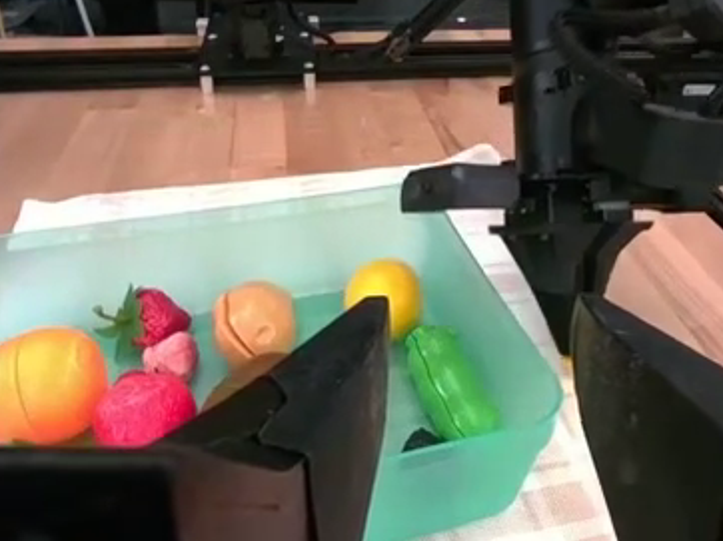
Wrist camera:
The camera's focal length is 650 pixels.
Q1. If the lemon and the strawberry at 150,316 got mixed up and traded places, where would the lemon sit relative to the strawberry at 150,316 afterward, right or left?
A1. left

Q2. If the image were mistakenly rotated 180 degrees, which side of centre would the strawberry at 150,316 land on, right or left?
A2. right

